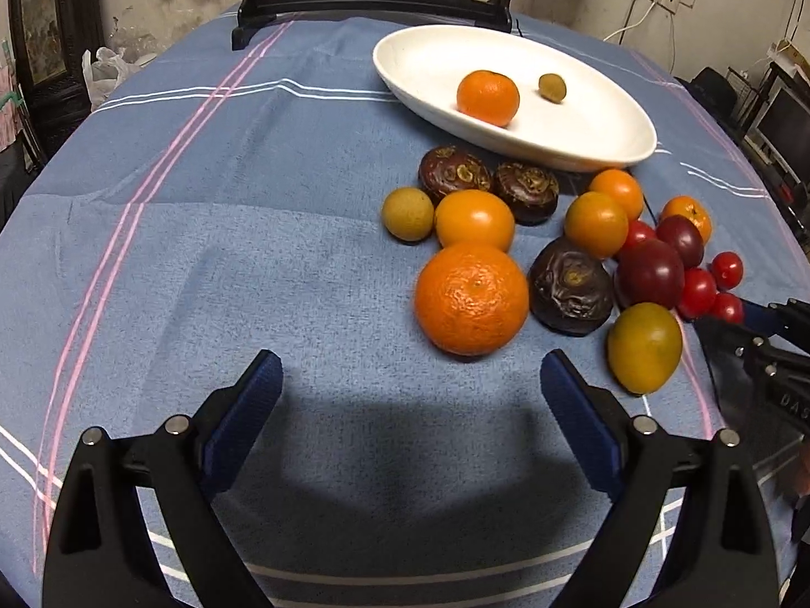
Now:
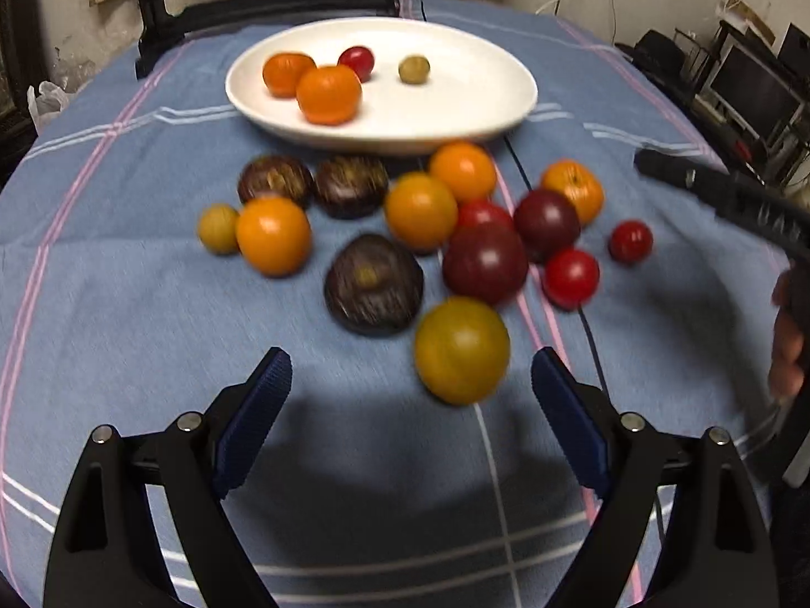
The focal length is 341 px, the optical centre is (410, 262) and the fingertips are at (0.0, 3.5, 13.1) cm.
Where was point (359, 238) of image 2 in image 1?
[556, 242]
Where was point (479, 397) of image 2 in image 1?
[654, 389]
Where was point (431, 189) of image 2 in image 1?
[614, 207]
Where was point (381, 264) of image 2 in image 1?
[585, 268]
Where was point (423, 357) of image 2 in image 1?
[625, 353]
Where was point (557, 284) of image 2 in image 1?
[689, 298]
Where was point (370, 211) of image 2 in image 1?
[547, 218]
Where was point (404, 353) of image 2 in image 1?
[593, 350]
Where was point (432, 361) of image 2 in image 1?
[638, 352]
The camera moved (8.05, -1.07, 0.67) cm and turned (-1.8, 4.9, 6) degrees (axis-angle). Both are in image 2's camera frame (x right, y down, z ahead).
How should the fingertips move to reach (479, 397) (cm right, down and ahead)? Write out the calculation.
Same point in image 1: (654, 389)
Lens distortion: too large to triangulate
Depth by eye ≈ 12.0 cm
Right of the camera ≈ 2.6 cm
Down from the camera ≈ 5.1 cm
From the fingertips = (right, down, depth) − fingertips = (2.6, 5.1, 12.0) − (0.0, 3.5, 13.1) = (2.6, 1.6, -1.1) cm
Would closing now pinch that exact spot? maybe
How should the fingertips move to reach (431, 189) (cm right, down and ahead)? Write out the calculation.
Same point in image 1: (614, 207)
Lens distortion: too large to triangulate
Depth by eye ≈ 15.8 cm
Right of the camera = (x − centre x) × depth ÷ focal length = (431 − 410) × 15.8 ÷ 341 = 1.0 cm
Down from the camera = (y − centre y) × depth ÷ focal length = (189 − 262) × 15.8 ÷ 341 = -3.4 cm
From the fingertips = (right, down, depth) − fingertips = (1.0, -3.4, 15.8) − (0.0, 3.5, 13.1) = (1.0, -6.9, 2.7) cm
Would closing now pinch that exact spot? no
